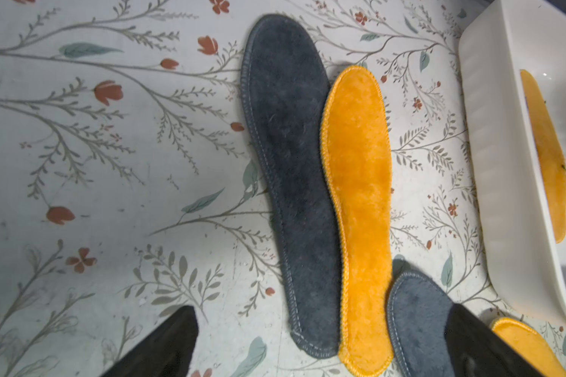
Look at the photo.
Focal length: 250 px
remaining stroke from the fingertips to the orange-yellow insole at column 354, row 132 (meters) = 0.152
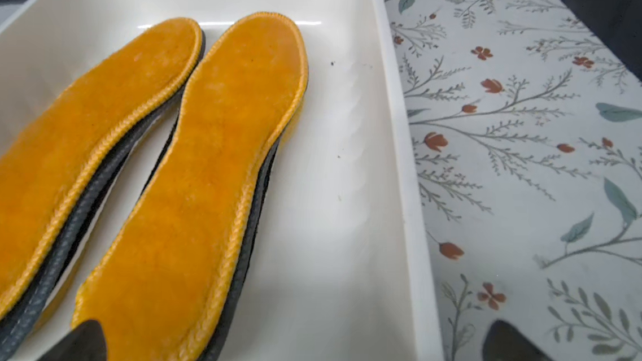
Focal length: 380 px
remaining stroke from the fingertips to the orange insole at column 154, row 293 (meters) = 0.047
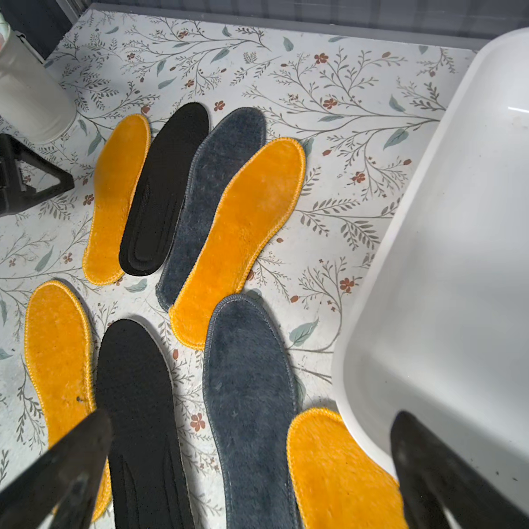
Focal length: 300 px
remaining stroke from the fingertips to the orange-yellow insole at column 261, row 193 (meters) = 0.258
